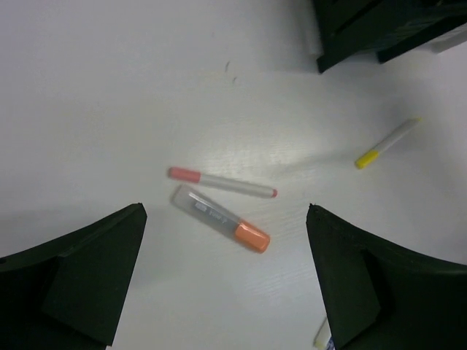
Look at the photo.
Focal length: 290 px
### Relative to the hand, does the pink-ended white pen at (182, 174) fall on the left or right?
left

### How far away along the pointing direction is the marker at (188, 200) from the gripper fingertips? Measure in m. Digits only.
0.10

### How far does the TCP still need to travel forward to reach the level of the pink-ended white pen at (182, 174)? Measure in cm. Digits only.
12

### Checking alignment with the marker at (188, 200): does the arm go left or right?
left

